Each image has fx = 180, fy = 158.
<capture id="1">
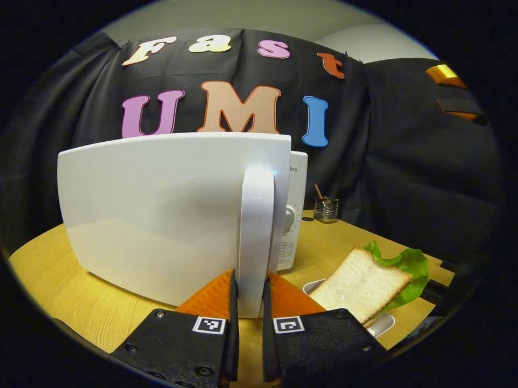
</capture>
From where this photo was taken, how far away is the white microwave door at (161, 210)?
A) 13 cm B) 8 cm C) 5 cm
A

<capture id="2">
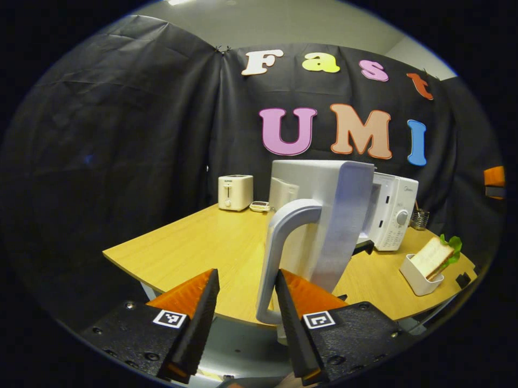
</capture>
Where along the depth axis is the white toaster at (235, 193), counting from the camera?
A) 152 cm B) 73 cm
B

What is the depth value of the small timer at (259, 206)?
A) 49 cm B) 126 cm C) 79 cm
C

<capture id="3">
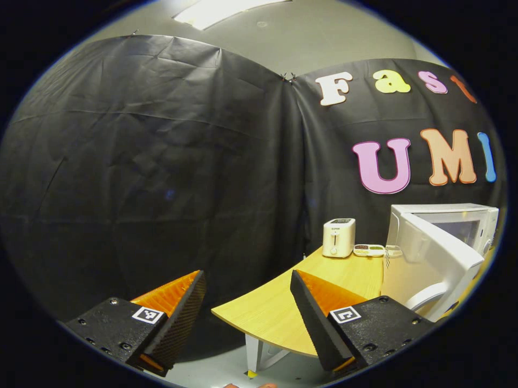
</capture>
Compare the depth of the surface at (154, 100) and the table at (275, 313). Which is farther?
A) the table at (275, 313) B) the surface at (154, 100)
B

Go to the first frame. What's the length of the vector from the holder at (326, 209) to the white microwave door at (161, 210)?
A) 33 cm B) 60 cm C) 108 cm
B

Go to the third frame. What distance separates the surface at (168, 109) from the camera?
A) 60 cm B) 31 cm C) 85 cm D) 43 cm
D

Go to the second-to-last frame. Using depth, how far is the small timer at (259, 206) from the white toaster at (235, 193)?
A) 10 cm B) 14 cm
B

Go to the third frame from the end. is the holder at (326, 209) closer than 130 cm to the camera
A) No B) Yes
B

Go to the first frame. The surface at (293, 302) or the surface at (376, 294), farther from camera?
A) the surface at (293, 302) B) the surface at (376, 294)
B

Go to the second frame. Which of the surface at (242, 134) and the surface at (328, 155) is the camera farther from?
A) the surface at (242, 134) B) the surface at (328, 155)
A

